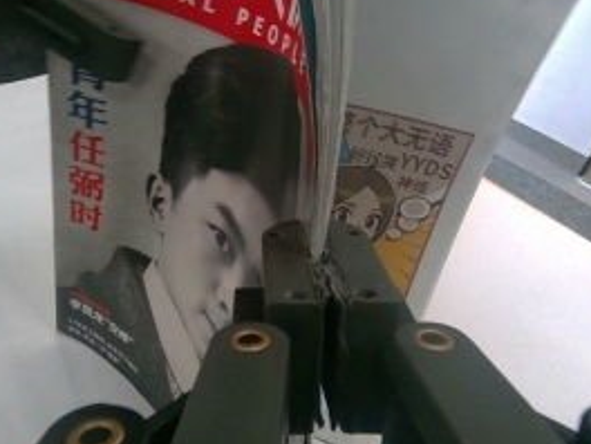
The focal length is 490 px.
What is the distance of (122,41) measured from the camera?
6.67 inches

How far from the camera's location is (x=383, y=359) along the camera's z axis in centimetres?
7.4

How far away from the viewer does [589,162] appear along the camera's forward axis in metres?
1.728

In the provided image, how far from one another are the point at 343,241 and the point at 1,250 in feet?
1.112

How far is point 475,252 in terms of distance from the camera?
16.35 inches

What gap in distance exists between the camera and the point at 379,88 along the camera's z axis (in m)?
0.192

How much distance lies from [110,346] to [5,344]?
7.5 cm

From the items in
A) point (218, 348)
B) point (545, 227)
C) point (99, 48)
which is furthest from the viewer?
point (545, 227)

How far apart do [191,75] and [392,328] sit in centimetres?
12.9

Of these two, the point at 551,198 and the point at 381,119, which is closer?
the point at 381,119

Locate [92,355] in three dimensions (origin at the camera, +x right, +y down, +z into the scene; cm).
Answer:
(-12.8, 8.4, 29.8)

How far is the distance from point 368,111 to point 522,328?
243 millimetres

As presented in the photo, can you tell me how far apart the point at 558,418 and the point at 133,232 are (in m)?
0.278

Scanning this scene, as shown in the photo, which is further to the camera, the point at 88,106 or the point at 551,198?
the point at 551,198

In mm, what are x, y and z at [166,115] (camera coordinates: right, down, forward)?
(-49, -41, 185)

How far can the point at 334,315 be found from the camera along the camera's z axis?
84 millimetres

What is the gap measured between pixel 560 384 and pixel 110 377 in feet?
0.950

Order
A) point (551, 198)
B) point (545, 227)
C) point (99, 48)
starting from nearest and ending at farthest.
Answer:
point (99, 48) < point (545, 227) < point (551, 198)

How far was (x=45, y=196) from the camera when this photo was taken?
40.3 cm

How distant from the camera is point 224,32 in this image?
0.164 metres

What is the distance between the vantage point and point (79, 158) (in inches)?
8.58

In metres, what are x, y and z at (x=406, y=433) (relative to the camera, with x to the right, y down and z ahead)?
(0.015, 0.028, 0.065)
